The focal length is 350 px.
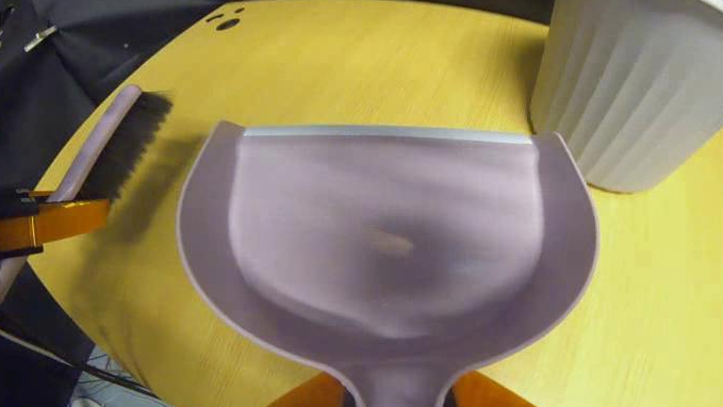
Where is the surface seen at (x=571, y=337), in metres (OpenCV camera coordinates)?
(0.148, 0.108, 0.192)

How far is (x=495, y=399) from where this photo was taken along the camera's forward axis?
0.305 ft

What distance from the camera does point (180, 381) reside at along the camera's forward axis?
21.5cm

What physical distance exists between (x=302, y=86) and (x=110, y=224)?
11.62 inches

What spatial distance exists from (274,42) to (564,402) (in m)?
0.590

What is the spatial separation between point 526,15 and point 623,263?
40.2cm

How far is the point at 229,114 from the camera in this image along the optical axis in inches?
14.78

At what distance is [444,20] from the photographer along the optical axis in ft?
1.341

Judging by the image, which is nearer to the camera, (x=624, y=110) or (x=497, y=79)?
(x=624, y=110)

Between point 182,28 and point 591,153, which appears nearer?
point 591,153

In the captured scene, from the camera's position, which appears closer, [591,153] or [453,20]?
[591,153]

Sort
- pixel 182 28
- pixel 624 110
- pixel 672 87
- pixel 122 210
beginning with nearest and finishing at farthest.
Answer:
pixel 672 87 → pixel 624 110 → pixel 122 210 → pixel 182 28

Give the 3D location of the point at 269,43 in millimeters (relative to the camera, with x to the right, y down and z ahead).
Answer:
(-146, -277, 456)

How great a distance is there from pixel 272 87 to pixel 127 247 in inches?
10.54

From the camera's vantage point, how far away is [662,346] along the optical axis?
0.167m

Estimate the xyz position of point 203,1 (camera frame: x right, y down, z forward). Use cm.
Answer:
(-33.6, -46.7, 52.6)

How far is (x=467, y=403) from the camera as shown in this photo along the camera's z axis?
9.3 cm

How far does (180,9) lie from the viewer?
0.538m

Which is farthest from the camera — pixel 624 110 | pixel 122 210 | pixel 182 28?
pixel 182 28

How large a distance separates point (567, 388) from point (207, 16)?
33.82 inches

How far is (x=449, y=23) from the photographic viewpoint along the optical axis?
0.403 meters

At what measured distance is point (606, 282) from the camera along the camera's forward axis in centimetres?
20.7
